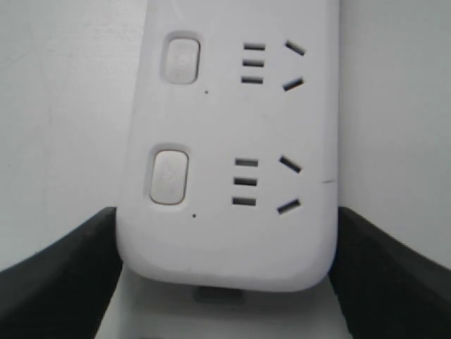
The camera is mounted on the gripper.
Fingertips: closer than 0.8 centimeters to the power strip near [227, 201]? no
